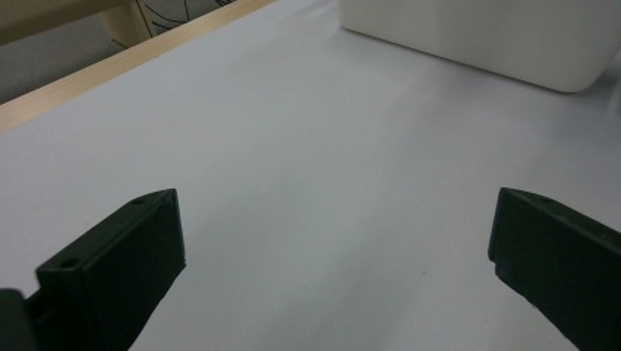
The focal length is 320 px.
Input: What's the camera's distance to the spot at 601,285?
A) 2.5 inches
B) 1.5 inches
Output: A) 2.5 inches
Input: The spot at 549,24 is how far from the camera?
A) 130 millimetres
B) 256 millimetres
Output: B) 256 millimetres
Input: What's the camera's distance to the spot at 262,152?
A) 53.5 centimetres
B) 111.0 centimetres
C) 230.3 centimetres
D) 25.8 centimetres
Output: D) 25.8 centimetres
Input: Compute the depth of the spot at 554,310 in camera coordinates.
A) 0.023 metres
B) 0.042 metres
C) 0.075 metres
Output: C) 0.075 metres
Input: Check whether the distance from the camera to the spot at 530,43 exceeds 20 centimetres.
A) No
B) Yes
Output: B) Yes
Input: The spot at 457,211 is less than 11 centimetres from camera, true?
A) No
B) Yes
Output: A) No
